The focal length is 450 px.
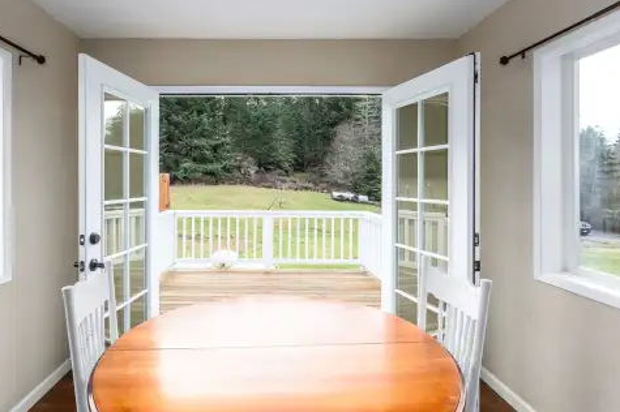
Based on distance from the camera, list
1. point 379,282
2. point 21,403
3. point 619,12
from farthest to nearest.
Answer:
point 379,282, point 21,403, point 619,12

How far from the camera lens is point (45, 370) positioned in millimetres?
2679

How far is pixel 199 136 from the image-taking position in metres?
8.54

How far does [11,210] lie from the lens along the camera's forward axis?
7.53 feet

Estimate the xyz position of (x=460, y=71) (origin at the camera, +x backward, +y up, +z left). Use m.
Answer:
(-2.44, 0.71, -0.78)

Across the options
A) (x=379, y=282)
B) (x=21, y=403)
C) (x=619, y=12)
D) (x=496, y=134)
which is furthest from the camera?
(x=379, y=282)

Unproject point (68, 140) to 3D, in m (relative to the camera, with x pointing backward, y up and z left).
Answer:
(-2.94, 0.44, 1.62)

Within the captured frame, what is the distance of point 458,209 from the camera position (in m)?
2.51

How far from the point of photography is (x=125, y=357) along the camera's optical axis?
4.39 feet

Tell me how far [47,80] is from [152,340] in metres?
2.01

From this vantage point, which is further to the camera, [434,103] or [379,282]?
[379,282]

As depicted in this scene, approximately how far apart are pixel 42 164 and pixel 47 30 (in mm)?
827

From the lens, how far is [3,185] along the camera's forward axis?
2244 mm

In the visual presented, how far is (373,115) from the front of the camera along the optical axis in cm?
826

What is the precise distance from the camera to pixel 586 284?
2.13m

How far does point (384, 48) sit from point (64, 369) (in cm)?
312

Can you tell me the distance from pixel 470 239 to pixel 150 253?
210 centimetres

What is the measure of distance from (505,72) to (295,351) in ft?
7.08

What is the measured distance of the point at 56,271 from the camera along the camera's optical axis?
2.81 m

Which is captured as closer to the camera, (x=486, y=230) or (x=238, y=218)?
(x=486, y=230)

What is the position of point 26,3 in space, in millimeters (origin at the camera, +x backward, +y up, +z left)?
(-2441, 1129, 1577)

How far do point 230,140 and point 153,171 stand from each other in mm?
5436

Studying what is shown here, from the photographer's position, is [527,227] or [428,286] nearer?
[428,286]
